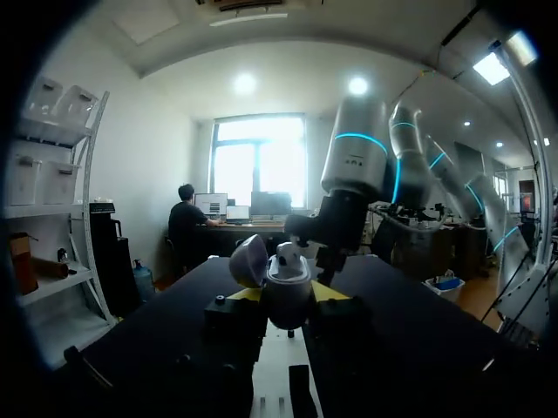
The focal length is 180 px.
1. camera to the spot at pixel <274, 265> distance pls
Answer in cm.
Looks like 10.3 centimetres.
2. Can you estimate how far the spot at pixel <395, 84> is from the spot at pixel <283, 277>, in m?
About 2.887 metres apart.
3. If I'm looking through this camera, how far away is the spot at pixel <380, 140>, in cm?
23.4 centimetres from the camera.
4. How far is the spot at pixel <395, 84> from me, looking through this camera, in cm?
175.3 centimetres from the camera.
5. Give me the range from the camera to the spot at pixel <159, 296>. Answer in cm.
The spot at pixel <159, 296> sits about 32.2 centimetres away.
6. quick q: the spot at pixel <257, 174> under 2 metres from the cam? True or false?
False.
